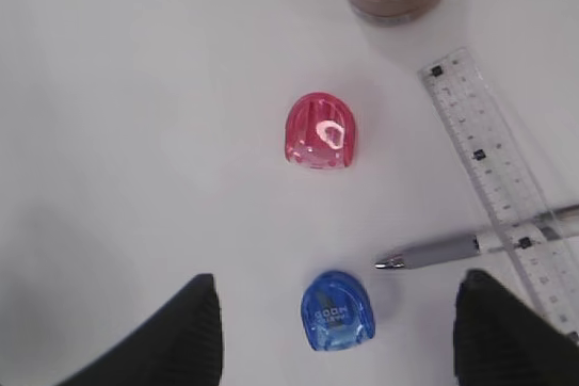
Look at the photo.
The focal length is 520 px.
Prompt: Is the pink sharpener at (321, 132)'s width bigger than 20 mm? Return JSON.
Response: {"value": true}

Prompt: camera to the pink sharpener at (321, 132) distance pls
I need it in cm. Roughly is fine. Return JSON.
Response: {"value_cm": 28}

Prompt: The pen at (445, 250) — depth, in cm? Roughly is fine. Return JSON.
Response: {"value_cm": 28}

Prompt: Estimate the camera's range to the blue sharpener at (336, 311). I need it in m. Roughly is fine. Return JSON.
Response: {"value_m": 0.28}

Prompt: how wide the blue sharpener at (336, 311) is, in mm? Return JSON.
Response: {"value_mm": 38}

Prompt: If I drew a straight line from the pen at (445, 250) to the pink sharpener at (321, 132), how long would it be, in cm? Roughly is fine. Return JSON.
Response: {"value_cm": 9}

